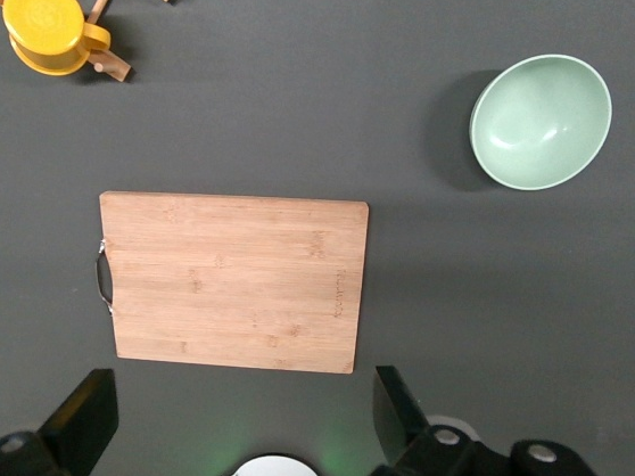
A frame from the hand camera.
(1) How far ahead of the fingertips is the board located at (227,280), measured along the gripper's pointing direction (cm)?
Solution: Counting only the direction the gripper points, the board located at (227,280) is ahead of the jaw tips by 40.2 cm.
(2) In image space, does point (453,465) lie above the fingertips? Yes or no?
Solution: No.
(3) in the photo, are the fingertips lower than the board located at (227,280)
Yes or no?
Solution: Yes.
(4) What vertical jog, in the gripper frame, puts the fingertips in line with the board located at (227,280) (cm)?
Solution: The up/down offset of the board located at (227,280) from the tool axis, in gripper coordinates, is 3.9 cm down.
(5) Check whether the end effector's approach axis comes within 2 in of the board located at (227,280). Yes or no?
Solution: no
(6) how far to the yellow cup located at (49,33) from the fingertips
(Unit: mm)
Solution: The yellow cup located at (49,33) is located 395 mm from the end effector's fingertips.
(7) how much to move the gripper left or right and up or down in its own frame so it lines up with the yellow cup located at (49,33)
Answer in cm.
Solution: The alignment correction needed for the yellow cup located at (49,33) in the gripper's frame is 19.8 cm left and 22.1 cm up.
